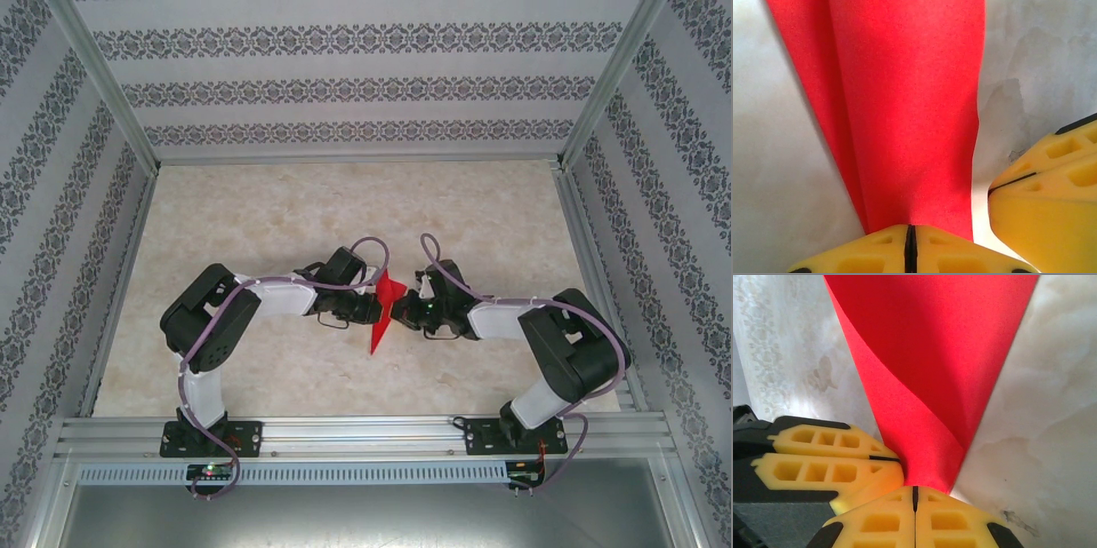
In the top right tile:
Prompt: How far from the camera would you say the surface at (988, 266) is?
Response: The distance from the camera to the surface at (988, 266) is 6.6 centimeters.

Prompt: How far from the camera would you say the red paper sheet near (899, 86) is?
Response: The distance from the camera to the red paper sheet near (899, 86) is 8.8 centimeters.

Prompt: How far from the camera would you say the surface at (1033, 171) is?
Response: The distance from the camera to the surface at (1033, 171) is 9.1 centimeters.

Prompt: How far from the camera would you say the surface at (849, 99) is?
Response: The distance from the camera to the surface at (849, 99) is 8.0 centimeters.

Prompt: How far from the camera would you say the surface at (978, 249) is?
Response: The distance from the camera to the surface at (978, 249) is 7.3 centimeters.

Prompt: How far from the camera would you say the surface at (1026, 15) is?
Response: The distance from the camera to the surface at (1026, 15) is 12.1 centimeters.

